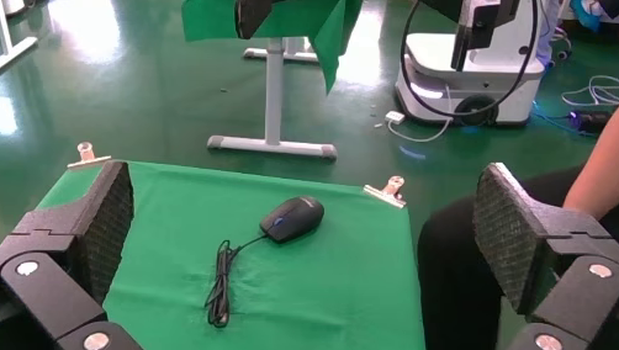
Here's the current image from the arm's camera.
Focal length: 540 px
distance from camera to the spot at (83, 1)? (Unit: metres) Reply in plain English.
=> In camera coordinates, the spot at (83, 1) has a depth of 3.696 metres.
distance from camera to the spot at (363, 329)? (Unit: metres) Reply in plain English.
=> In camera coordinates, the spot at (363, 329) has a depth of 0.729 metres.
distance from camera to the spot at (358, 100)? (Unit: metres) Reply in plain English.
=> In camera coordinates, the spot at (358, 100) has a depth of 2.699 metres.
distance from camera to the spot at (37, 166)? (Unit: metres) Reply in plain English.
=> In camera coordinates, the spot at (37, 166) has a depth of 2.172 metres.
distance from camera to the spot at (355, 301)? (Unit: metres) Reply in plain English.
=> In camera coordinates, the spot at (355, 301) has a depth of 0.768 metres.
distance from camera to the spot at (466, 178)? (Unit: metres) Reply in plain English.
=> In camera coordinates, the spot at (466, 178) has a depth of 2.262 metres.
